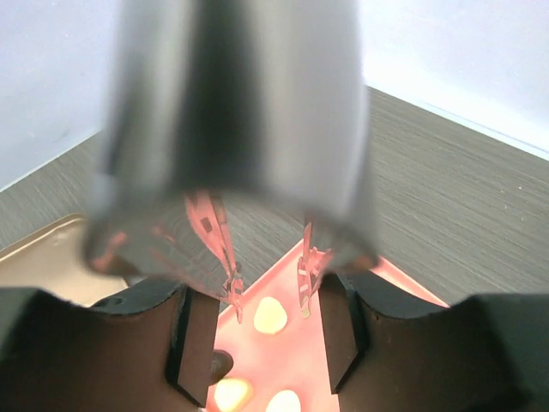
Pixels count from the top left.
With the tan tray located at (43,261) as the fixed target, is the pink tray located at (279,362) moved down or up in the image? Up.
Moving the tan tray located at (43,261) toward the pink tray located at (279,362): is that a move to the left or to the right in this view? Right.
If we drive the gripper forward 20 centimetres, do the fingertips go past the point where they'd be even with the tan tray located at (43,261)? Yes.
